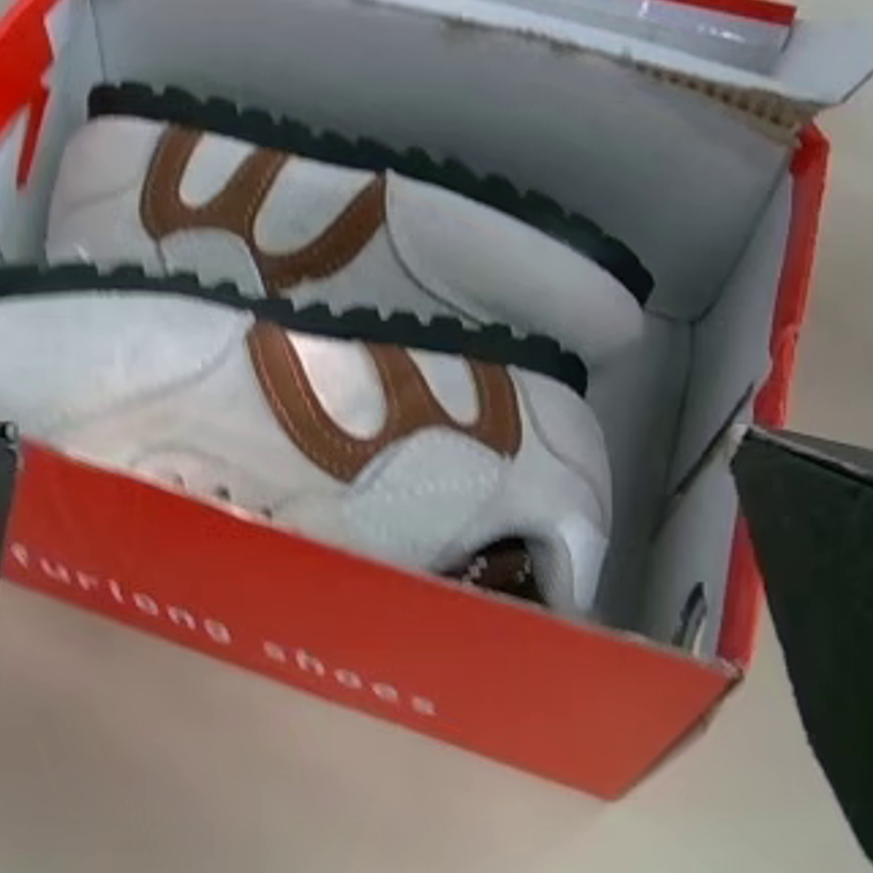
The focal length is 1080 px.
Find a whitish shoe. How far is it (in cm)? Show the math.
Location: (333, 229)
Endpoints: (62, 169), (648, 278)
Apparent span = √((648 − 62)² + (278 − 169)²) = 596 px
Physical span ≈ 14.7 cm
Distance from the camera = focal length × physical span / apparent span = 1080 × 14.7 / 596 = 26.6 cm
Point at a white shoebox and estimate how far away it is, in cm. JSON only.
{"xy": [643, 96], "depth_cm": 24.9}
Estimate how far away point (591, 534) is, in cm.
21.8
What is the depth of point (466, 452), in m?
0.215
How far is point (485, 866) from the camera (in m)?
0.221
